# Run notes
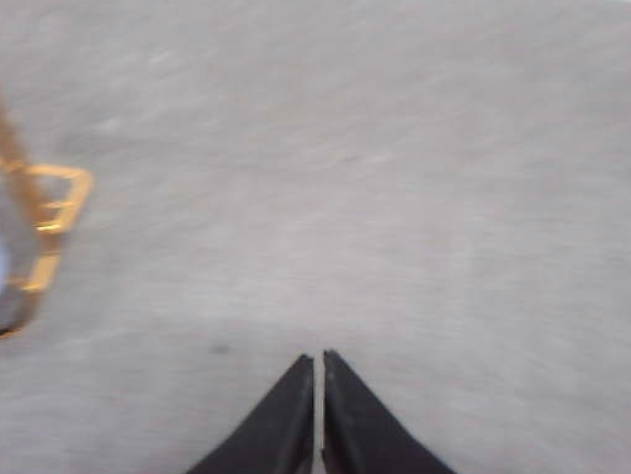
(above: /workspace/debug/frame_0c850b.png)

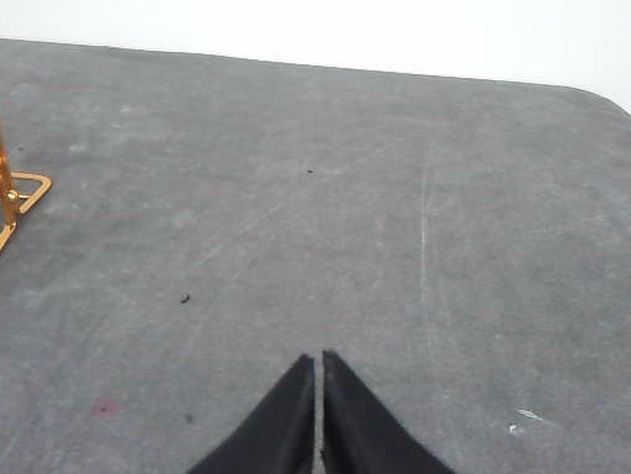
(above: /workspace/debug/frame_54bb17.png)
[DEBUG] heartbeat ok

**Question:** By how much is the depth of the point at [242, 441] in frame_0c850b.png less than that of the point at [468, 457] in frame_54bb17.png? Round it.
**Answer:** 0.16 meters

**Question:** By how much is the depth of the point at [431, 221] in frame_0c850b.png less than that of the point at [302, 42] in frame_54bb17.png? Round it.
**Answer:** 0.28 meters

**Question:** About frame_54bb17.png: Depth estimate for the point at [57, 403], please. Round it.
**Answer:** About 0.25 meters

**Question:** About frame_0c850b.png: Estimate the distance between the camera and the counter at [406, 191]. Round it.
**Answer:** About 0.41 meters

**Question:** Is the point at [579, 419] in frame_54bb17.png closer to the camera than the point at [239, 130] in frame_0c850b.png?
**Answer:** Yes

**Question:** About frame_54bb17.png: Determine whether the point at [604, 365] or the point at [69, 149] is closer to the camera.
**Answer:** The point at [604, 365]

